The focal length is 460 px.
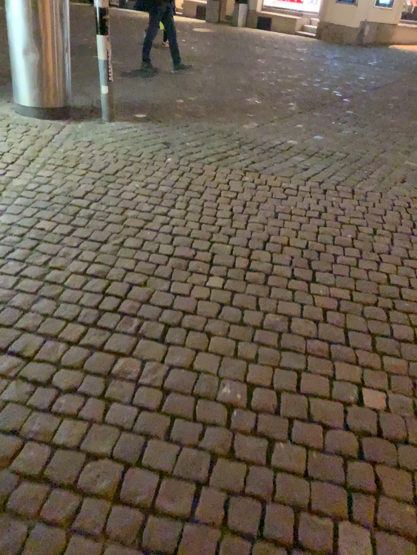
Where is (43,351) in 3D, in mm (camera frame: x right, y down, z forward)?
(-617, 300, 1733)

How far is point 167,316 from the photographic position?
6.49ft

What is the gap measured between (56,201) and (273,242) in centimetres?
134

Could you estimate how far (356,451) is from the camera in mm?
1456

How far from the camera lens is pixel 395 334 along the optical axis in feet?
6.57

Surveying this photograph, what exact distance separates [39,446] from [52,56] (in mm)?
3534

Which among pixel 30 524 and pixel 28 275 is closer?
pixel 30 524

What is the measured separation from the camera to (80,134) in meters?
3.93

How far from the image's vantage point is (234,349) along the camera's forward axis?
1837mm

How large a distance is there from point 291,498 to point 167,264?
1.30m

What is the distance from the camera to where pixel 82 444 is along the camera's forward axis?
1398 millimetres

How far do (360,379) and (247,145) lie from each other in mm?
2872

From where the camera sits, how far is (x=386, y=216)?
3039mm

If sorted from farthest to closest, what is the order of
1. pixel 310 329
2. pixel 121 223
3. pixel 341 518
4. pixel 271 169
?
pixel 271 169 > pixel 121 223 > pixel 310 329 > pixel 341 518

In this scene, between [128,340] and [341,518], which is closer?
[341,518]

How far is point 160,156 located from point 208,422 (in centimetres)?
265

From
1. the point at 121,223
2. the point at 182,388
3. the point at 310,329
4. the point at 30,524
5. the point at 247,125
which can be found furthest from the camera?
the point at 247,125

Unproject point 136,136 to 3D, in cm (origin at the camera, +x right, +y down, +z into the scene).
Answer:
(-62, -119, 406)

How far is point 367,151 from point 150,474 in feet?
12.4

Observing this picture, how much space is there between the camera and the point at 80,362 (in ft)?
5.58

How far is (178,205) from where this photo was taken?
2.94m

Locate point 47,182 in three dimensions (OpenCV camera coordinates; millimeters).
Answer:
(-1055, -591, 3045)

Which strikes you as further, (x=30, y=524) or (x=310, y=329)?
(x=310, y=329)
